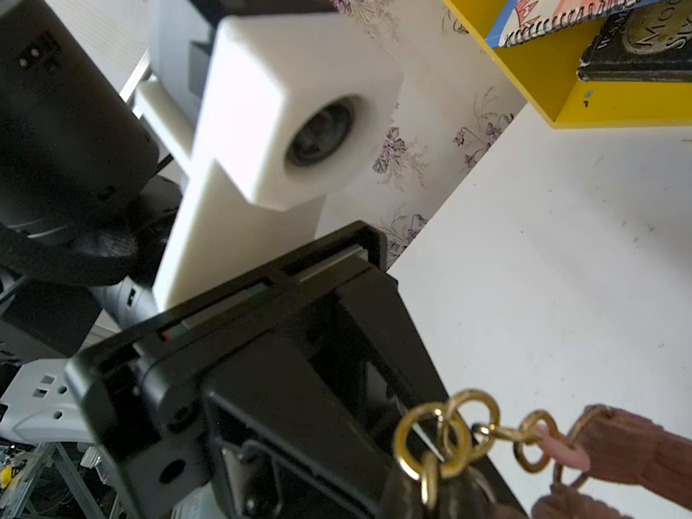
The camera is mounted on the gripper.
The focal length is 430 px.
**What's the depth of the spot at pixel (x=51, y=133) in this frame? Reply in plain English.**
It's roughly 14.7 cm from the lens.

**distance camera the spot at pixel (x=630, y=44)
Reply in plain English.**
Roughly 40.2 cm.

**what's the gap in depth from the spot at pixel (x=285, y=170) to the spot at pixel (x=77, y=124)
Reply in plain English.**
I'd say 6.1 cm.

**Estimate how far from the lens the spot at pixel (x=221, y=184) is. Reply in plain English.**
10.1 cm, roughly.

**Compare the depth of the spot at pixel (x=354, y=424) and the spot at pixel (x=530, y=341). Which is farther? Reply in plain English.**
The more distant is the spot at pixel (x=530, y=341).

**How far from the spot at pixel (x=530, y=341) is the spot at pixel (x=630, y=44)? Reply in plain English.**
roughly 30.8 cm

